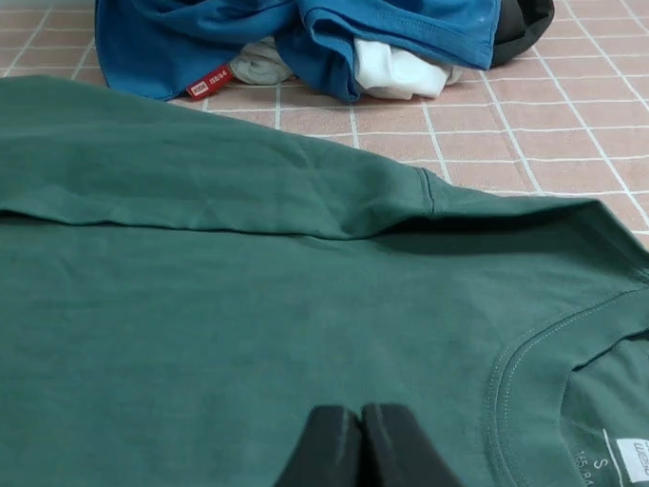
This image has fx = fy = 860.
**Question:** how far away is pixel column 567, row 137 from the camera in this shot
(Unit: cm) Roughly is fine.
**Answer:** 54

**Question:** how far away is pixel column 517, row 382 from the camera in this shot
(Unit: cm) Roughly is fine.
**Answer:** 34

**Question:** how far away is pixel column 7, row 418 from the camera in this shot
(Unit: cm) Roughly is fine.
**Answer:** 33

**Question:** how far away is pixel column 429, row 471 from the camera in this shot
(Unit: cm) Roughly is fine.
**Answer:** 9

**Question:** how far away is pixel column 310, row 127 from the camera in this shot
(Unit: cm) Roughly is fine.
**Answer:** 54

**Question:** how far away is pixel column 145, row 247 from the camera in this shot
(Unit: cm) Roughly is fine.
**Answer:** 43

